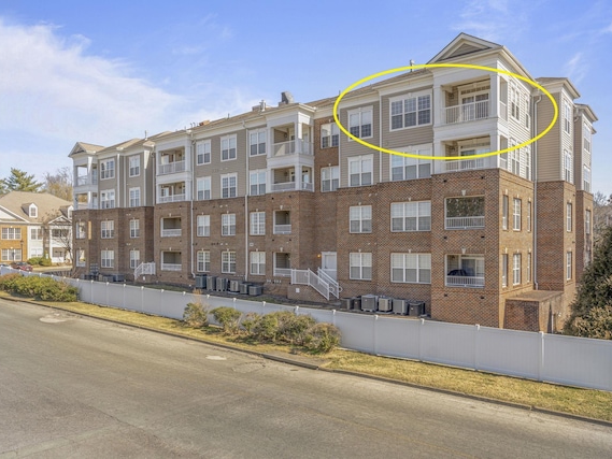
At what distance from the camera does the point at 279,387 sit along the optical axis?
42.5ft

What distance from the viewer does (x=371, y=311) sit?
24.7m

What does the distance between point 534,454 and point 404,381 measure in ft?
16.1

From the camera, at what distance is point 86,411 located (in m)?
10.9

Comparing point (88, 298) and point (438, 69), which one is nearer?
point (438, 69)

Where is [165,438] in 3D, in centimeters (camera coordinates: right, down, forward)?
(-298, 442, 932)

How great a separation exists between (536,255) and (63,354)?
24.5 meters

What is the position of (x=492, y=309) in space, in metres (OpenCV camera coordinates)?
(8.80, 3.76, 20.40)

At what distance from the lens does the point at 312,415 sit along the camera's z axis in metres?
10.6

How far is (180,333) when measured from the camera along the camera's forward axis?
20.4m

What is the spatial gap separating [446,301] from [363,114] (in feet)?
42.7

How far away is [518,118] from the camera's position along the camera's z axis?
77.4ft

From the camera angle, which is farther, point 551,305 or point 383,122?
point 383,122

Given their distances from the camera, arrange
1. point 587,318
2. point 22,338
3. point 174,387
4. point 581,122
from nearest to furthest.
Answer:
point 174,387 → point 587,318 → point 22,338 → point 581,122

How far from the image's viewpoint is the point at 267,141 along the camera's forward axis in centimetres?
3207

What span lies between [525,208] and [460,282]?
6.31 meters

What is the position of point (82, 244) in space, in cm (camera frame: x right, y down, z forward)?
(-2331, 157, 4613)

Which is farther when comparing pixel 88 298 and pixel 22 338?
pixel 88 298

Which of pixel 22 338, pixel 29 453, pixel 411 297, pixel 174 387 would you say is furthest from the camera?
pixel 411 297

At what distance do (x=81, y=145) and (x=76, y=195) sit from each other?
5.29m

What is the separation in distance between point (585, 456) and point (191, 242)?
3267 cm

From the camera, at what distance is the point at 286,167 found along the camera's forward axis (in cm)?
3127

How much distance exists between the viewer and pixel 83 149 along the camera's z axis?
45.8 m
